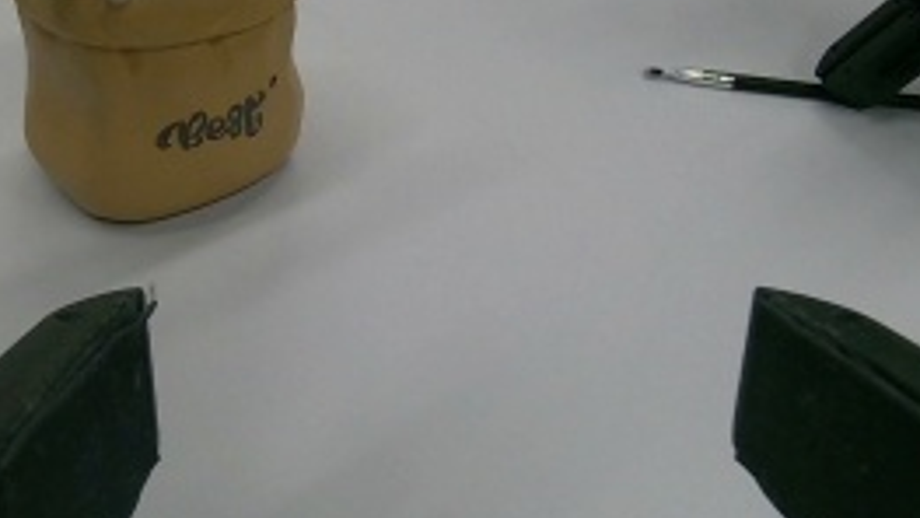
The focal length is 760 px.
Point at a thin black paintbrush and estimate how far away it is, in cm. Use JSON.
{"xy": [704, 78], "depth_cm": 31.9}
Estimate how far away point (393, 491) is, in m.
0.182
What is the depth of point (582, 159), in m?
0.275
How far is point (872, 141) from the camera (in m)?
0.300
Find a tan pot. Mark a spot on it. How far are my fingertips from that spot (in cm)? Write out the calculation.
Where the fingertips would meet: at (433, 337), depth ≈ 11.4 cm
Tan pot: at (162, 78), depth ≈ 19.8 cm
Forward = object depth - fingertip depth = 19.8 - 11.4 = 8.4 cm
Right of the fingertips ≈ -6.3 cm
Down from the fingertips ≈ -6.2 cm
Straight-line distance = √(forward² + right² + down²) = √(8.4² + (-6.3)² + (-6.2)²) = 12.2 cm
